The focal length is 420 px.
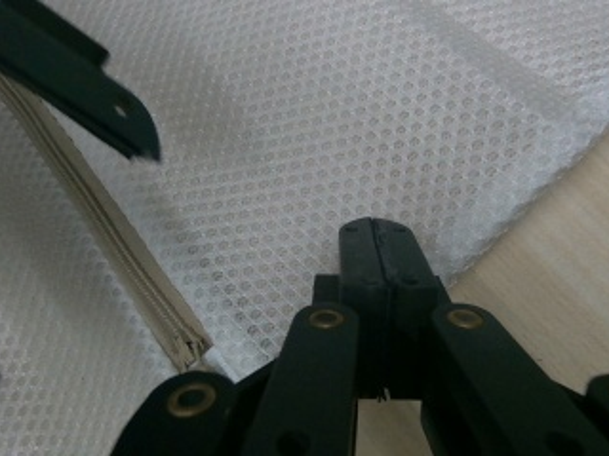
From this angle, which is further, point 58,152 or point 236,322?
point 58,152

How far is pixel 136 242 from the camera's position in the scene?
0.425ft

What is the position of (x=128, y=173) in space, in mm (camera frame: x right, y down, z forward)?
(-55, -17, 135)

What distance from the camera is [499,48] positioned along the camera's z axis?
11.6 centimetres

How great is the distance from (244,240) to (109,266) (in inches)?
1.71

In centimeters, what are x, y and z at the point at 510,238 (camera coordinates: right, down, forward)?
(5.5, 0.3, 10.5)

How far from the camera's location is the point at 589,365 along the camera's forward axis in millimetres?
96

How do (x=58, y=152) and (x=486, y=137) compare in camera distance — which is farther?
(x=58, y=152)

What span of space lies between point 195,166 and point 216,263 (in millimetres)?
31

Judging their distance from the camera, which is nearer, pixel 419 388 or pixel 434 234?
pixel 419 388

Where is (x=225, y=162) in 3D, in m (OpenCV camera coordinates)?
(-0.024, -0.020, 0.128)

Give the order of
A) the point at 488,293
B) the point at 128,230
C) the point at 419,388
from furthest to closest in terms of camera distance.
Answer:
the point at 128,230 → the point at 488,293 → the point at 419,388

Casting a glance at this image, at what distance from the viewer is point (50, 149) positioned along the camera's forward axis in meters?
0.144

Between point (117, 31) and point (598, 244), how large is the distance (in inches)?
6.53

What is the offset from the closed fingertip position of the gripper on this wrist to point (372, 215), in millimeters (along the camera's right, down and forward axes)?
(1, -10, 3)

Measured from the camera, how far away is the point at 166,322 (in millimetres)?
122

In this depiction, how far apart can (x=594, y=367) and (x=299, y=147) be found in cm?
9.7

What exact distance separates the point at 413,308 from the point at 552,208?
0.065m

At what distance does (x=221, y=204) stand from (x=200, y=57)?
5.2 cm

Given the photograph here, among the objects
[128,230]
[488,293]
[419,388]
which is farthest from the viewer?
[128,230]

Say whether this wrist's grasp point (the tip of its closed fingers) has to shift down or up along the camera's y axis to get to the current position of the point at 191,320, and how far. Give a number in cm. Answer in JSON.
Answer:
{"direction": "down", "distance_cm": 2.0}

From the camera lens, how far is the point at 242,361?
10.9 cm

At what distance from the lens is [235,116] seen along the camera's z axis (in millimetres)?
130

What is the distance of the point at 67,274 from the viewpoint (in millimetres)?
133

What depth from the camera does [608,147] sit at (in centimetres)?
10.4

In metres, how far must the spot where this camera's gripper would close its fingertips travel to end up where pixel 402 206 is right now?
0.016

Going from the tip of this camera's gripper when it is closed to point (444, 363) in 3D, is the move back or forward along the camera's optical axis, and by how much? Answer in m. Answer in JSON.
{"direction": "back", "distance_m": 0.056}
